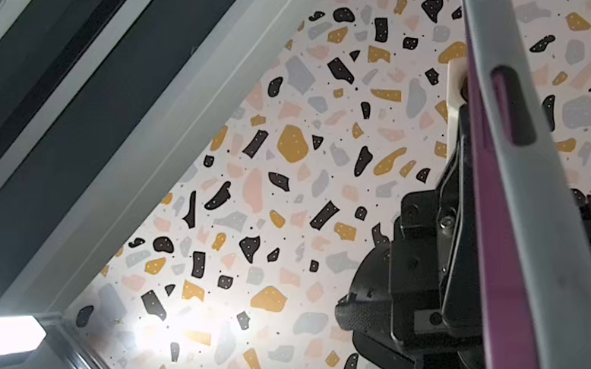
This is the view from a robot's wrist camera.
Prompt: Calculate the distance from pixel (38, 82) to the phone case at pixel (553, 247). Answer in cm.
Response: It's about 240.5 centimeters.

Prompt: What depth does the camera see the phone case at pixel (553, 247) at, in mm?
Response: That's 78 millimeters.

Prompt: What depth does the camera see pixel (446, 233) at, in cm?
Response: I'd say 21.6 centimeters.

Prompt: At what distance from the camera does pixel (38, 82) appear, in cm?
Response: It's roughly 224.7 centimeters from the lens.

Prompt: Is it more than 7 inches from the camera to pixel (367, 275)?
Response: yes

